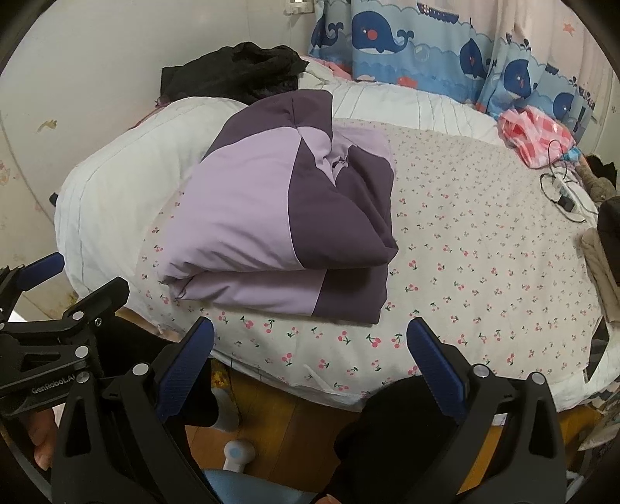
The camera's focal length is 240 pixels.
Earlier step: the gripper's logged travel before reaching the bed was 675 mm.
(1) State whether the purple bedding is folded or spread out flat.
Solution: Loosely folded and bunched up
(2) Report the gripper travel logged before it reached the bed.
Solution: 675 mm
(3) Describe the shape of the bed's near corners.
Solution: Rounded
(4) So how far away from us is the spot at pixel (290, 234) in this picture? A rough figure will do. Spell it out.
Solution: Two hundred millimetres
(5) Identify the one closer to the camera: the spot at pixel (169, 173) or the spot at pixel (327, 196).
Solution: The spot at pixel (327, 196)
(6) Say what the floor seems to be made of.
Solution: The floor seems to be made of wood or a wood-look laminate.
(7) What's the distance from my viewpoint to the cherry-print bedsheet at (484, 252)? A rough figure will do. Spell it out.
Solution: Three hundred thirty-nine millimetres
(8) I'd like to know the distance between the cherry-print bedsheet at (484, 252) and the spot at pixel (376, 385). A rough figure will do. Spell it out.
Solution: Two hundred ninety-three millimetres
